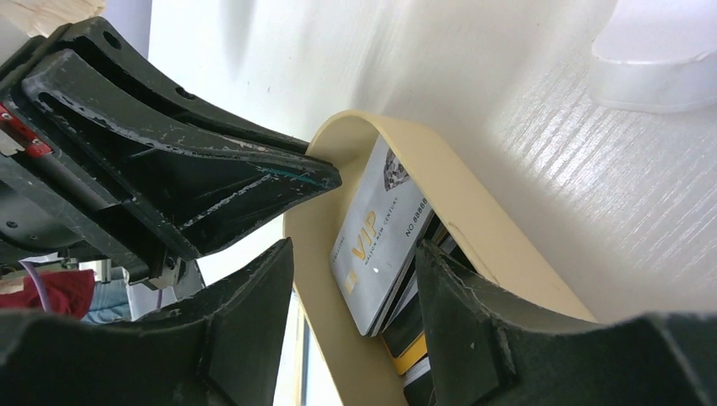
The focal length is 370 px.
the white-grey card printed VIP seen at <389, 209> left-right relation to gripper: Right.
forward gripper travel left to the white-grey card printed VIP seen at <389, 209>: 0.02 m.
